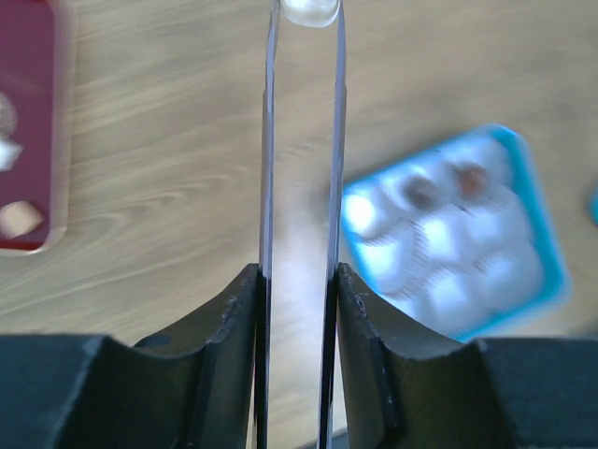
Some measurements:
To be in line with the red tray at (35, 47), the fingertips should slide 24.8cm left.
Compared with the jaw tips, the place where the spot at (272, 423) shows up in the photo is lower.
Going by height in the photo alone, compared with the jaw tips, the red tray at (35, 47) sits higher.
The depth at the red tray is 34.0cm.
